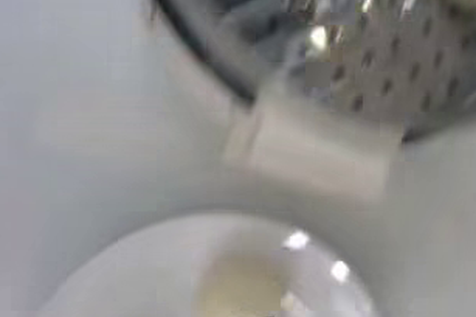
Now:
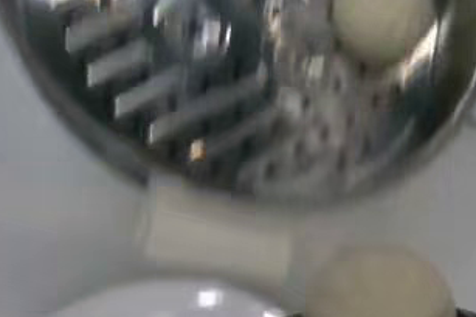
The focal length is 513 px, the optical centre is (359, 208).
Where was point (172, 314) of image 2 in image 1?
[235, 251]
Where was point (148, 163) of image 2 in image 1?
[255, 71]
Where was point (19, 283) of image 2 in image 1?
[89, 206]
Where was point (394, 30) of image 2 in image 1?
out of view
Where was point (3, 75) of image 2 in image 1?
out of view
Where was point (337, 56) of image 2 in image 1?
out of view
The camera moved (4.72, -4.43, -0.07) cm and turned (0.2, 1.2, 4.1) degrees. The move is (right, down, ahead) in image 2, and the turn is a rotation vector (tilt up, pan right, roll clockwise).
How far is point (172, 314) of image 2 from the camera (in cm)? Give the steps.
Match in image 1: (235, 251)
Lens distortion: small
Corrected for the turn = (235, 251) rotated by (-0.2, -1.2, -4.1) degrees = (227, 262)
Shift in x = 227 − 172 = 55 px
Pixels from centre = 227 − 359 = -132 px
Depth = (focal length × move right − pixels from centre × move ahead) ÷ shift = (513 × 4.72 − (-132) × (-0.07)) ÷ 55 = (2421.36 − 9.24) ÷ 55 = 2412.12 ÷ 55 = 43.9 cm
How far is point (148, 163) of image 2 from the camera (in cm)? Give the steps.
Match in image 1: (255, 71)
Lens distortion: small
Corrected for the turn = (255, 71) rotated by (-0.2, -1.2, -4.1) degrees = (234, 80)
Shift in x = 234 − 148 = 86 px
Pixels from centre = 234 − 359 = -125 px
Depth = (focal length × move right − pixels from centre × move ahead) ÷ shift = (513 × 4.72 − (-125) × (-0.07)) ÷ 86 = (2421.36 − 8.75) ÷ 86 = 2412.61 ÷ 86 = 28.1 cm
